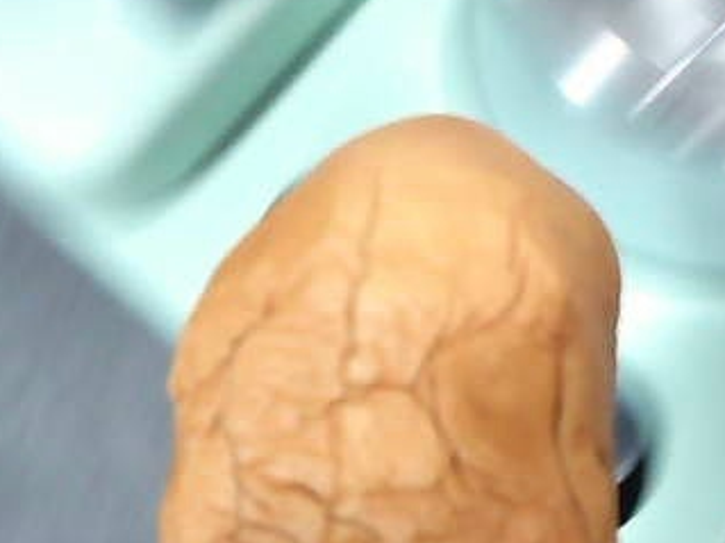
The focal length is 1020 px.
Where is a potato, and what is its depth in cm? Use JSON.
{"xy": [396, 525], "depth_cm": 9.0}
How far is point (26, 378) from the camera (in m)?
0.351
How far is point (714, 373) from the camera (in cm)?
29.0
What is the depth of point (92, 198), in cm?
28.6
